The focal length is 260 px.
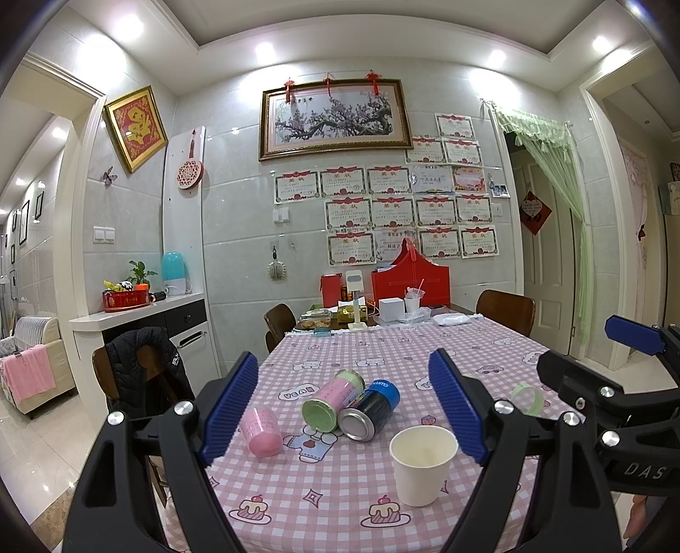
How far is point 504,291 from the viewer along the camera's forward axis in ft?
4.955

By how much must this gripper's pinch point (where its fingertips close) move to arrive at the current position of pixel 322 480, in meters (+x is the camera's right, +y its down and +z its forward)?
(-0.025, 0.223, 0.145)

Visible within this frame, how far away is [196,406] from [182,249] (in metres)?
1.783

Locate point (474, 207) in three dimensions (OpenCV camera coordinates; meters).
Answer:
(0.837, -0.488, 1.467)

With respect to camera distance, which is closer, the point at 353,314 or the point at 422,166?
the point at 353,314

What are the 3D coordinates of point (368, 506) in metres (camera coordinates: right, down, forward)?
(0.030, 0.259, 0.224)

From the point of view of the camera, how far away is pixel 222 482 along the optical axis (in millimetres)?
255

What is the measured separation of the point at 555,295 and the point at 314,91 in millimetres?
2613

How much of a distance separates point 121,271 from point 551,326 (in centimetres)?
337.5

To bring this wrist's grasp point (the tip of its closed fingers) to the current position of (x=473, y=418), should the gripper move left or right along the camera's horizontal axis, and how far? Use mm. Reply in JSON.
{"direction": "right", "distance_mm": 44}

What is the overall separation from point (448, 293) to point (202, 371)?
1513 millimetres

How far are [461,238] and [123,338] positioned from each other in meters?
1.803

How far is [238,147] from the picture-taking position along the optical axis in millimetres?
1469

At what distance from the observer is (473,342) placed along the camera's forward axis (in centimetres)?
72.9

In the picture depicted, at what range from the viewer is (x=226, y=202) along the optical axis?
1.506m

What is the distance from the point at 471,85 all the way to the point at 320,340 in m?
2.061

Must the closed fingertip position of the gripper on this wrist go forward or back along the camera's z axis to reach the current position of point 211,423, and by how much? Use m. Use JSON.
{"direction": "back", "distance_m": 0.061}

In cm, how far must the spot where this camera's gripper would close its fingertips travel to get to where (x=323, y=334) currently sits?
85.5

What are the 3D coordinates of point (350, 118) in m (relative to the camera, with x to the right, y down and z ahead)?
(0.052, -1.056, 1.424)

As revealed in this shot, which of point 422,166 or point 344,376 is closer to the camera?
point 344,376

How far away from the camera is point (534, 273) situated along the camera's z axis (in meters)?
2.046

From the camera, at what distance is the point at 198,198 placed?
58.26 inches

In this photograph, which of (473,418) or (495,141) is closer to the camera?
(473,418)

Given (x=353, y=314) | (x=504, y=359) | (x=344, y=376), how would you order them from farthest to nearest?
1. (x=353, y=314)
2. (x=504, y=359)
3. (x=344, y=376)

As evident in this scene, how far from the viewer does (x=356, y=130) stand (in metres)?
1.432

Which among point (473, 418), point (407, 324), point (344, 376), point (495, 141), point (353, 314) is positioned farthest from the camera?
point (495, 141)

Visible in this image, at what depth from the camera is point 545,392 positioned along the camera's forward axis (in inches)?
14.52
